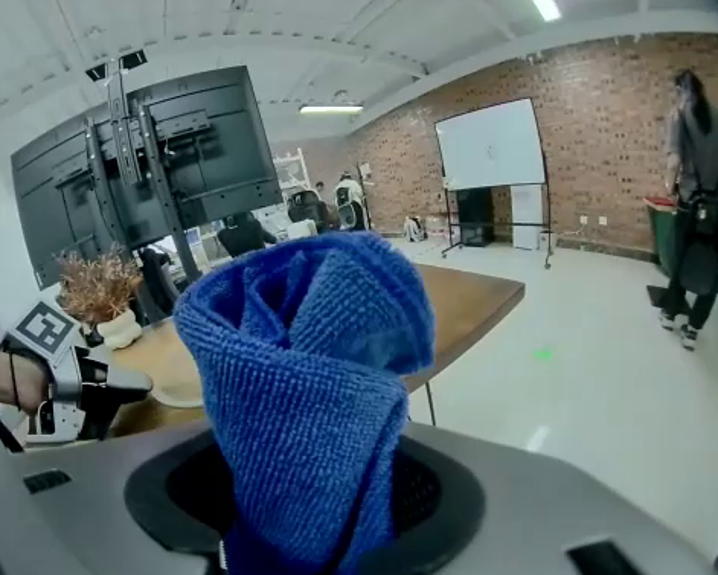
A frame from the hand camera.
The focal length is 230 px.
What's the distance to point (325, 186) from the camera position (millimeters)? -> About 4149 mm.
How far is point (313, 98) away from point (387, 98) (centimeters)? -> That's roughly 137.1 cm.
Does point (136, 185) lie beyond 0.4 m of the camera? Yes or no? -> Yes.
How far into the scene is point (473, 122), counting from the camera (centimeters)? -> About 241.7 cm from the camera.
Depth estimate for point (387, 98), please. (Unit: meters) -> Roughly 3.686 m from the viewpoint.
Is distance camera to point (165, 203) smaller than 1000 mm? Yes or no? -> Yes.
